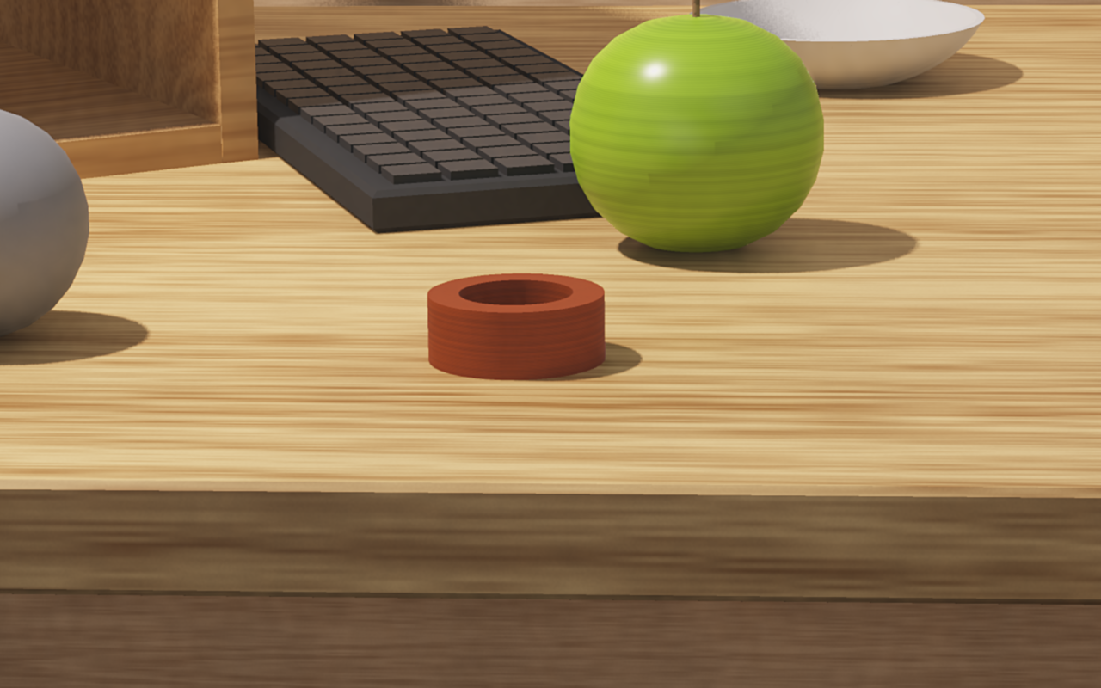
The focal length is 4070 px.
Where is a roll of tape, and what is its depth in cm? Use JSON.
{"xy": [516, 326], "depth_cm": 110.9}
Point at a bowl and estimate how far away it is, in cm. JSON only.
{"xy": [861, 23], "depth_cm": 161.5}
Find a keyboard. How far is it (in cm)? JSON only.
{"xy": [425, 125], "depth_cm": 139.3}
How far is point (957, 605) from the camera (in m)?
1.955
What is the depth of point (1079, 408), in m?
1.075
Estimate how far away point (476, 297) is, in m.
1.144
